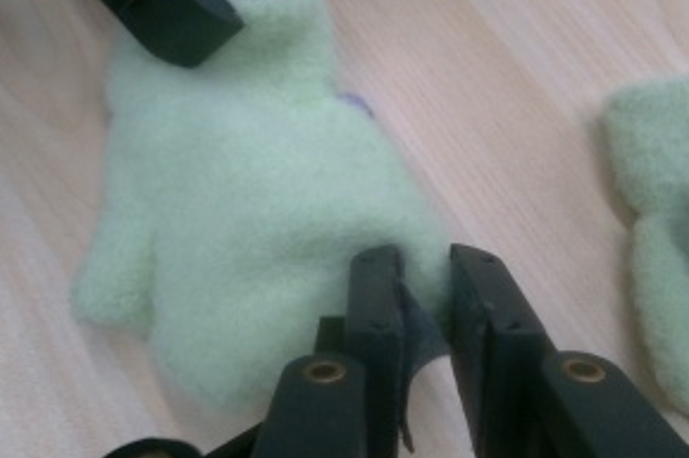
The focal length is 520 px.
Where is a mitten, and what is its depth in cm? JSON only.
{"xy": [261, 187], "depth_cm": 8.9}
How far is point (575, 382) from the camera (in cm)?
6.5
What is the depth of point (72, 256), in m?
0.133
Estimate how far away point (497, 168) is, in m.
0.148
